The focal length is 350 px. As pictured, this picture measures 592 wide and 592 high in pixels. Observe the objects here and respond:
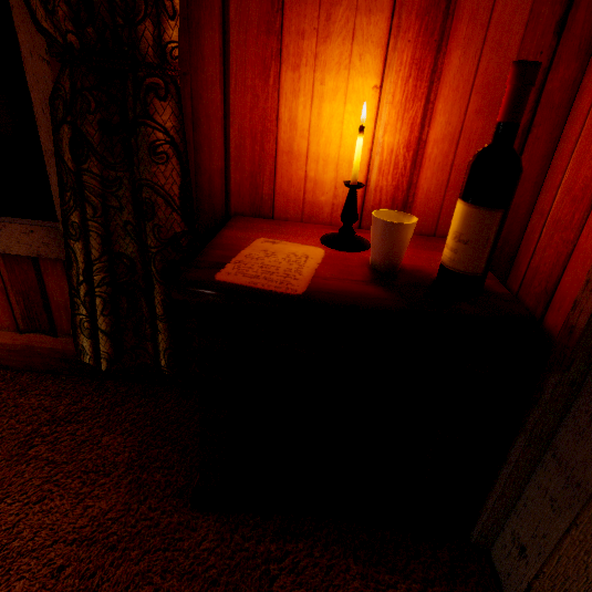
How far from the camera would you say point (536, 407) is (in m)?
0.86

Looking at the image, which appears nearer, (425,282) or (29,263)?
(425,282)

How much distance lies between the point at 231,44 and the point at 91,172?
1.77ft

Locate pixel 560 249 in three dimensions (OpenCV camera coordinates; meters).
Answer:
(0.76, -0.14, 0.98)

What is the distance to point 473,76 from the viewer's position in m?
0.95

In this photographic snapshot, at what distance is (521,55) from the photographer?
918 millimetres

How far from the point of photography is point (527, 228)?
1.14 m

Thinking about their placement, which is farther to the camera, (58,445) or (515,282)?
(58,445)

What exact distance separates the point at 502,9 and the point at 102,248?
4.39ft

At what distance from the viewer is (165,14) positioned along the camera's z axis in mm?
852

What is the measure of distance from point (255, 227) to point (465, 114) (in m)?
0.72

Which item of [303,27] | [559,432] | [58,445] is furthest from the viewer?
[58,445]

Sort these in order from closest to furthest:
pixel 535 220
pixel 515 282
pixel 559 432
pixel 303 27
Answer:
pixel 559 432
pixel 303 27
pixel 535 220
pixel 515 282

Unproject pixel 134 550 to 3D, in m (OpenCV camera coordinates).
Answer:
(-0.46, 0.72, 1.08)

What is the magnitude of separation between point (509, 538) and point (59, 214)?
175cm

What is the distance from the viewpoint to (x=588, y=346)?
2.43ft

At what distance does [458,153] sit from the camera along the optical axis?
1.05 m

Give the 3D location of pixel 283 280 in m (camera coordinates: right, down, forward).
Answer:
(-0.03, -0.04, 0.80)

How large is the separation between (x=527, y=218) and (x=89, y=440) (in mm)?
1740

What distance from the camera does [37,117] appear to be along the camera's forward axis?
3.65 feet

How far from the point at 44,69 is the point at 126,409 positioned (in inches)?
47.9

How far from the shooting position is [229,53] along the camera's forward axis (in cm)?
99
